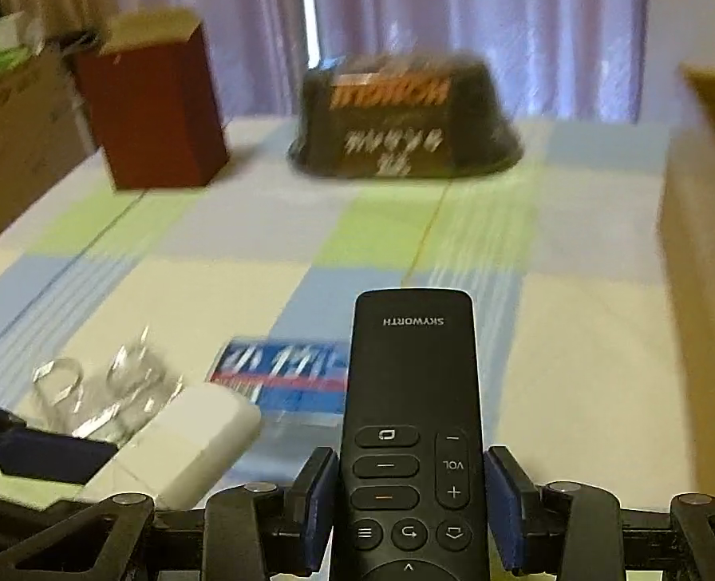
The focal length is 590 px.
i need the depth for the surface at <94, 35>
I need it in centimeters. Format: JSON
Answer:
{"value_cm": 153.3}
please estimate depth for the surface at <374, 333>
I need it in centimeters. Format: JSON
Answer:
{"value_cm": 17.0}
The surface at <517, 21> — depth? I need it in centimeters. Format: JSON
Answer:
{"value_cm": 126.2}
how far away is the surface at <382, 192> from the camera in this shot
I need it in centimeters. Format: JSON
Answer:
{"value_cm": 48.0}
